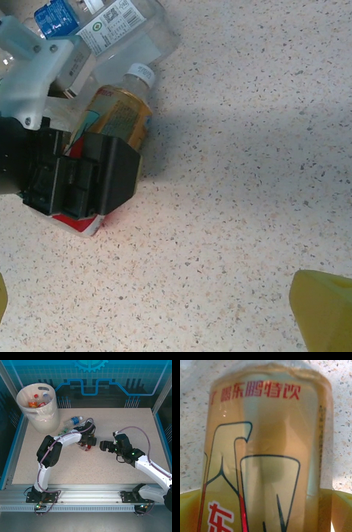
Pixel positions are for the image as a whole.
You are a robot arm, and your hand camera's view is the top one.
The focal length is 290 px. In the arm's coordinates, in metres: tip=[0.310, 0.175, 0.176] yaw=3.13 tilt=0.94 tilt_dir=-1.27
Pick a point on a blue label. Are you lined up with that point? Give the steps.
Blue label: at (57, 15)
Spot straight below the gripper: (225, 296)
Error right in the image ~ -0.160 m
Error up in the image ~ 0.336 m
Image right, in the arm's axes = (cos(yaw), sin(yaw)) = (cos(3.13), sin(3.13)) = (-1.000, 0.012)
Image up, in the arm's axes = (-sin(yaw), cos(yaw)) = (-0.012, -1.000)
Move = error right * image right + error up * image up = -0.160 * (-1.000, 0.012) + 0.336 * (-0.012, -1.000) = (0.156, -0.338) m
Target = tip + move = (0.310, 0.175) + (0.156, -0.338) = (0.466, -0.163) m
Length of the move = sqrt(0.156**2 + (-0.338)**2) = 0.372 m
Lined up (within 0.02 m)? 0.372 >= 0.02, so no
